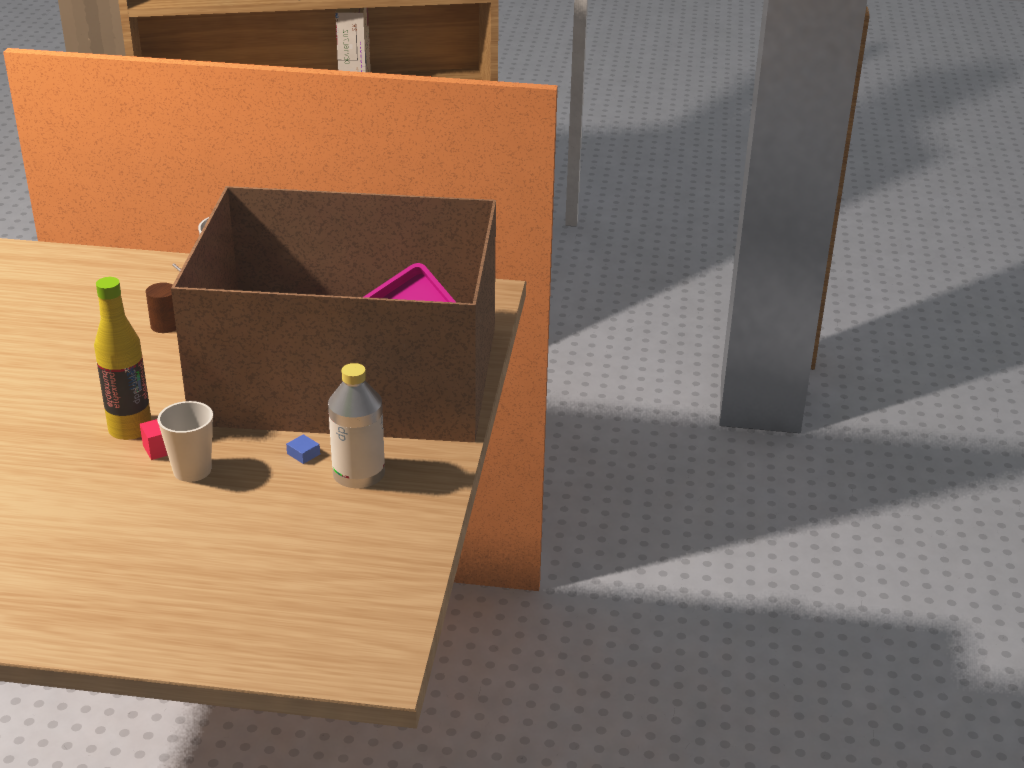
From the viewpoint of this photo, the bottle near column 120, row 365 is 197 cm away.
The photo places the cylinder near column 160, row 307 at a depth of 224 cm.
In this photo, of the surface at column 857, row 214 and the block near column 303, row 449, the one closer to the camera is the block near column 303, row 449.
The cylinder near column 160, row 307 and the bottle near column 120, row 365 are 28 cm apart.
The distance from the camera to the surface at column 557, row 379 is 385 cm.
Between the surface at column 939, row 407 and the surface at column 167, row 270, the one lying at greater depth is the surface at column 939, row 407.
